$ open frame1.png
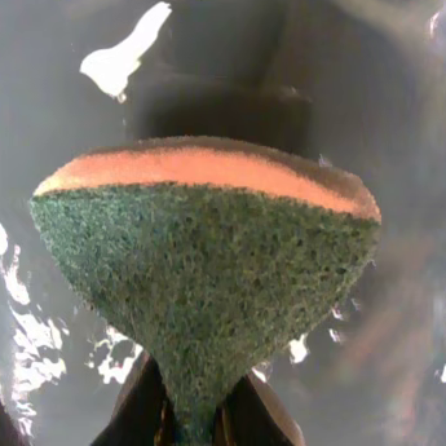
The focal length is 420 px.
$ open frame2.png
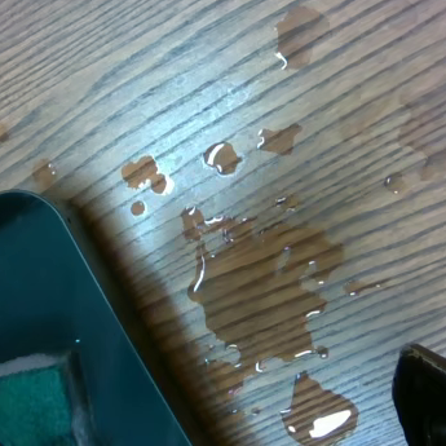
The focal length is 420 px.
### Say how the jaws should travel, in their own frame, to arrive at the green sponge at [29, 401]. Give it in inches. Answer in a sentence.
Using the gripper's own axes, the move from the fingertips to the green sponge at [29, 401] is 3.2 in to the left, 4.0 in down and 3.0 in forward.

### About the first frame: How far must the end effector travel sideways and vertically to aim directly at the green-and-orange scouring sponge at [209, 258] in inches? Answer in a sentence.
For the TCP to aim directly at the green-and-orange scouring sponge at [209, 258], the required in-plane correction is 0.1 in to the right and 1.5 in up.

